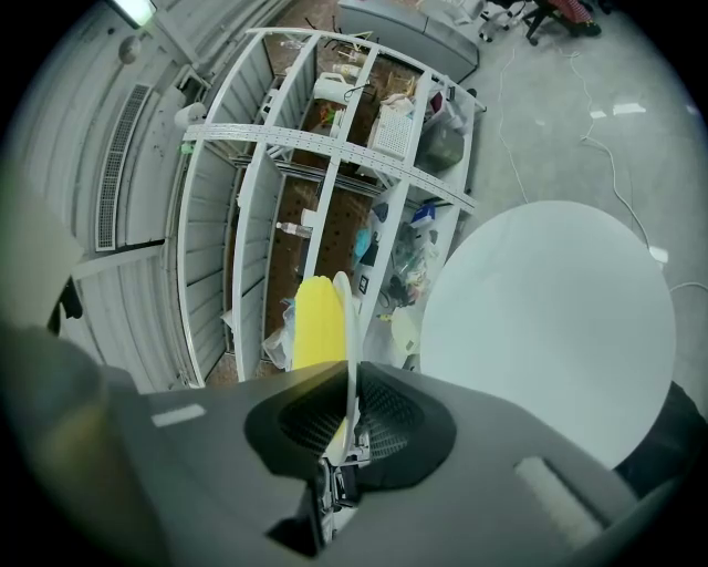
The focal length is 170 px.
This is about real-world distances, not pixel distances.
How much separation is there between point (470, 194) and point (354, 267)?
1022 millimetres

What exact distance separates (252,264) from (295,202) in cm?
64.7

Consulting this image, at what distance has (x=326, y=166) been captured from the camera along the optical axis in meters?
1.235

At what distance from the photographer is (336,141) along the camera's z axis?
0.733 meters

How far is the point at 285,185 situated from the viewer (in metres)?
1.255

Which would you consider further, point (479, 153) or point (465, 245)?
point (479, 153)

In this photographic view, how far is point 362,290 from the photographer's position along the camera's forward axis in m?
1.163

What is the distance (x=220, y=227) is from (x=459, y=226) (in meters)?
1.885

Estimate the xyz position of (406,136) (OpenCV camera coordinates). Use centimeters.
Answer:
(30.2, -87.3, 79.9)

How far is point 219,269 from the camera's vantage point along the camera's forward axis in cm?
124.8

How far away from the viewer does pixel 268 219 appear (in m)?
1.187

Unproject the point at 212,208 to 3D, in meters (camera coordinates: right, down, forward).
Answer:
(-1.058, -0.538, 0.952)

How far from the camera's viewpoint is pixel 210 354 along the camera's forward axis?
119.4 cm

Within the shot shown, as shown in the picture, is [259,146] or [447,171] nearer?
[259,146]

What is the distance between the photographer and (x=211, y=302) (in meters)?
1.186

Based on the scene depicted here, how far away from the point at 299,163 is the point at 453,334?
1.569 m

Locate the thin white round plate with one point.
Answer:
(352, 322)

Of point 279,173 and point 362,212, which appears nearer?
point 279,173
